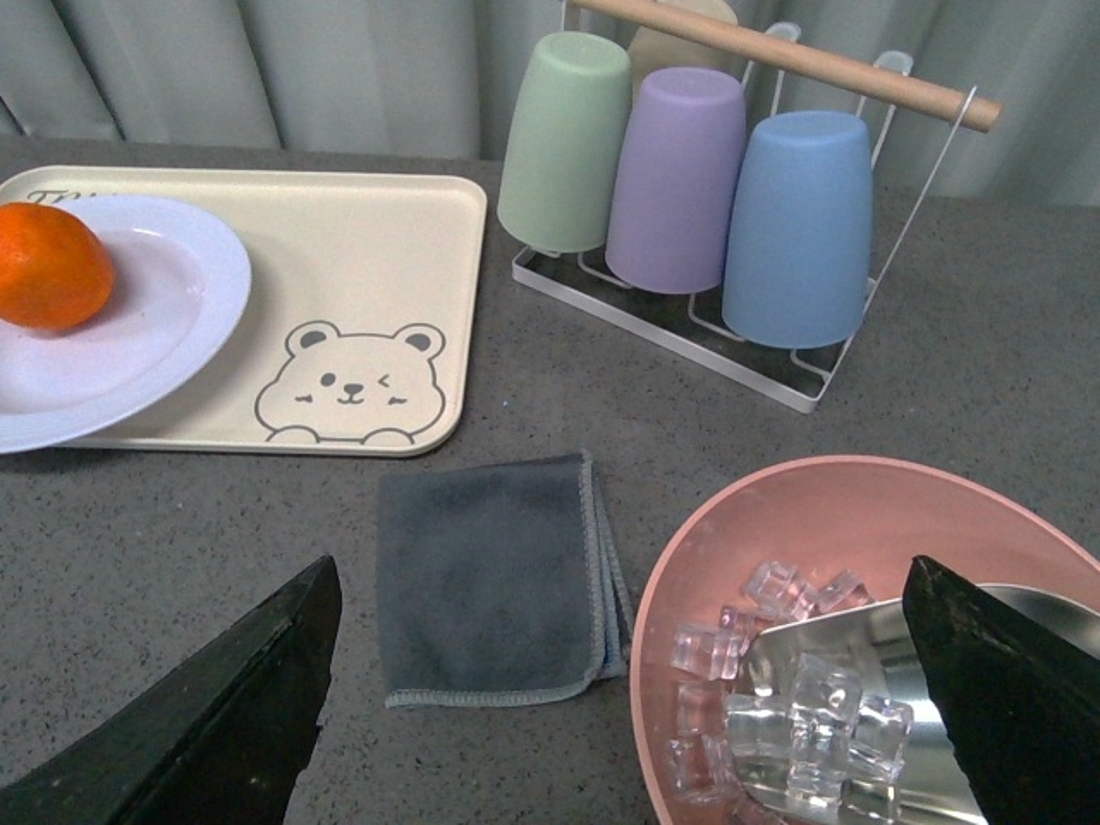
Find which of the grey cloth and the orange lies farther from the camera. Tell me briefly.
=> Probably the orange.
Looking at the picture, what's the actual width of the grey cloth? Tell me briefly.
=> Maybe 122 mm.
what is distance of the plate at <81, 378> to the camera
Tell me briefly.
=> About 426 mm from the camera.
